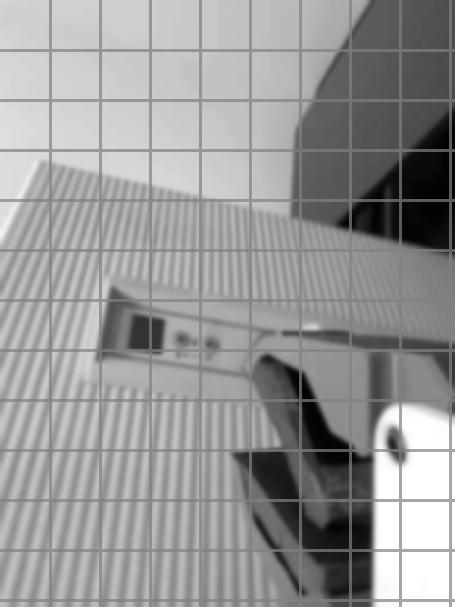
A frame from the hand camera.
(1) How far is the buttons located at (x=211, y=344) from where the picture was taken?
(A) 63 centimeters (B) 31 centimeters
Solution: B
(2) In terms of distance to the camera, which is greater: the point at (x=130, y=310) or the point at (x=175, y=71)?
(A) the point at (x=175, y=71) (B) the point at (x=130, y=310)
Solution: A
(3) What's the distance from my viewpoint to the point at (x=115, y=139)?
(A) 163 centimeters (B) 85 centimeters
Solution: B
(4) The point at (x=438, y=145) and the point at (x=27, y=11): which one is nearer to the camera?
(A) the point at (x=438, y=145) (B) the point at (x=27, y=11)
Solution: A
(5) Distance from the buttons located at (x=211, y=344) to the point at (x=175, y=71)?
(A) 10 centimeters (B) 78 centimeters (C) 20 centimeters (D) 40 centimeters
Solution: B
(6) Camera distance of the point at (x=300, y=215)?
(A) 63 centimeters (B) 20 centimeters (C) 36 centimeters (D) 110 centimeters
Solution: A
